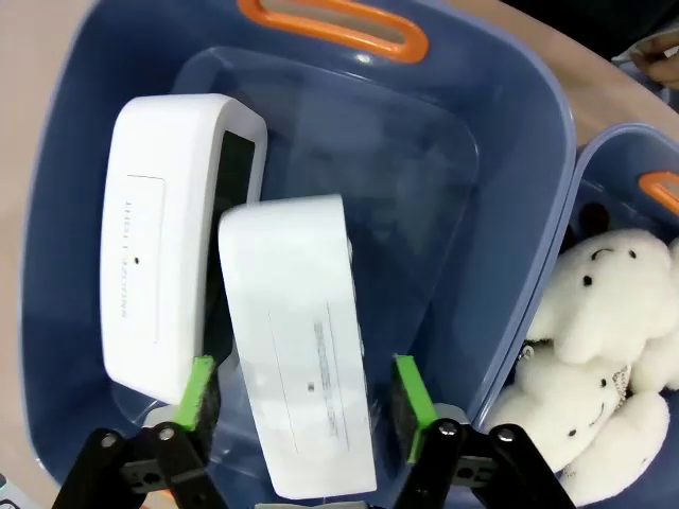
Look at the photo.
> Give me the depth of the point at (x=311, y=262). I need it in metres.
It's about 0.134 m away.
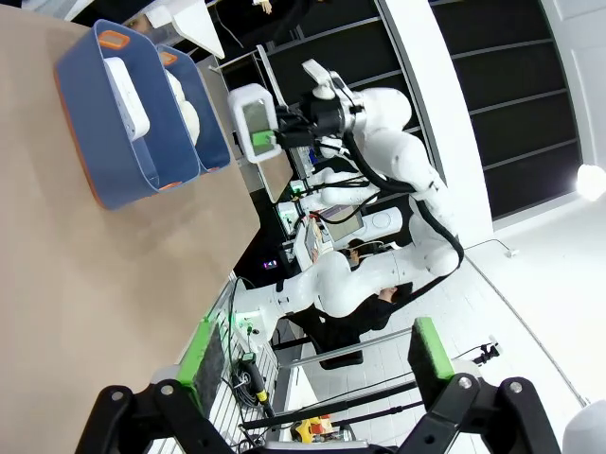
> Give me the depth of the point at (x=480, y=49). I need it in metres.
It's about 3.487 m away.
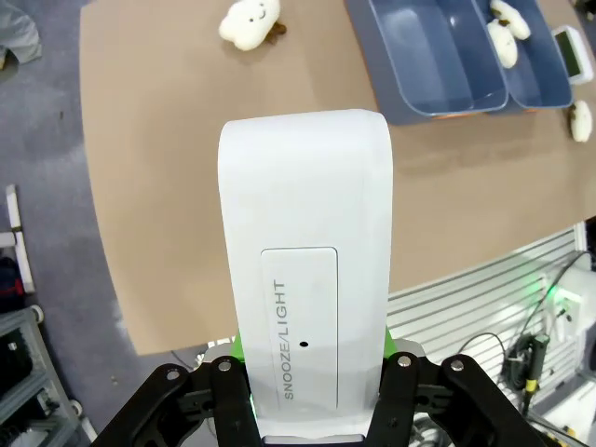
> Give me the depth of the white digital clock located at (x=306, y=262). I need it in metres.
It's about 0.085 m away.
